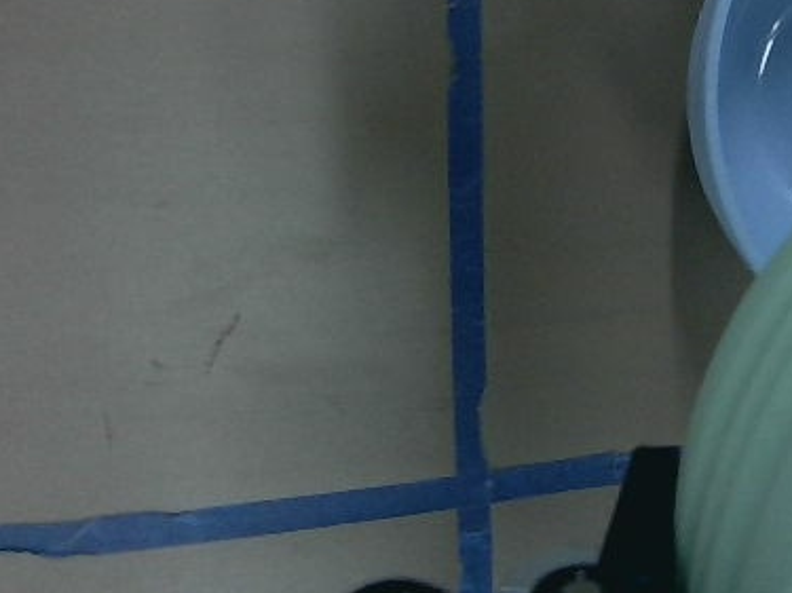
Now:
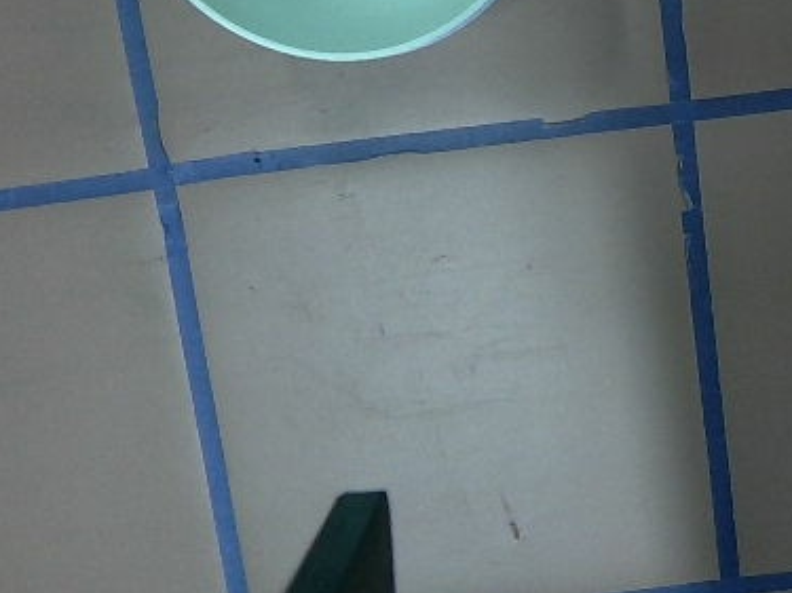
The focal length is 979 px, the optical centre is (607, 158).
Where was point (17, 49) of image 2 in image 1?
[287, 288]
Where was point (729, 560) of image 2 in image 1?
out of view
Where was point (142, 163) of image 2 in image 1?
[453, 468]
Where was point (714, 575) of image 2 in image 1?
out of view
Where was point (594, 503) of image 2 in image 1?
out of view
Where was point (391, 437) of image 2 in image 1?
out of view
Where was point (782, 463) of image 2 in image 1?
out of view
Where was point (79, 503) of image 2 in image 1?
out of view
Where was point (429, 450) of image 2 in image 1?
out of view
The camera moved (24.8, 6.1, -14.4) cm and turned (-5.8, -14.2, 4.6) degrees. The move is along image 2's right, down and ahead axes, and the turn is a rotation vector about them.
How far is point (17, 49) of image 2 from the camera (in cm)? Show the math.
Match in image 1: (287, 288)
Lens distortion: small
Without the rotation = (287, 288) rotated by (5.8, 14.2, -4.6) degrees = (549, 198)
Disparity in x = 549 - 17 = 532 px
Pixels from centre = 549 - 607 = -58 px
Depth = (focal length × move right - pixels from centre × move ahead) / disparity = (979 × 24.8 - (-58) × (-14.4)) / 532 = (24279.2 - 835.2) / 532 = 23444 / 532 = 44.1 cm
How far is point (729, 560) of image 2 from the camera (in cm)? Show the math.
Match in image 1: out of view, so can't triangulate
Depth by eye ≈ 48.3 cm
